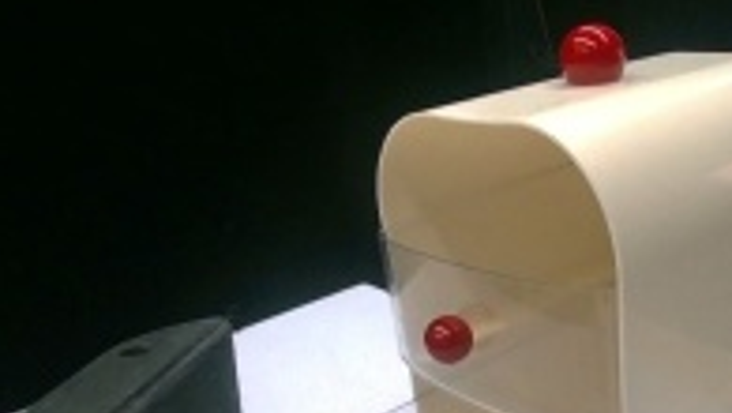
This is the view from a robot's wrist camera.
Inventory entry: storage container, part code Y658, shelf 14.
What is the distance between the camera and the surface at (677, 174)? 264 mm
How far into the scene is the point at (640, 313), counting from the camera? 253 mm
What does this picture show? It shows a cream-coloured container with a clear front panel and two round red knobs, with a dark gripper part near the lower left corner.
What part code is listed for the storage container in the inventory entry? The part code listed is Y658.
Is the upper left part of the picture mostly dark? Yes, nearly black.
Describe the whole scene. A cream-coloured, round-edged container stands on the right, with one shiny red ball on top and another on its see-through front panel. A dark grey piece, likely part of the gripper, enters at the lower left, beside a bright white flat surface. The background is almost entirely black.
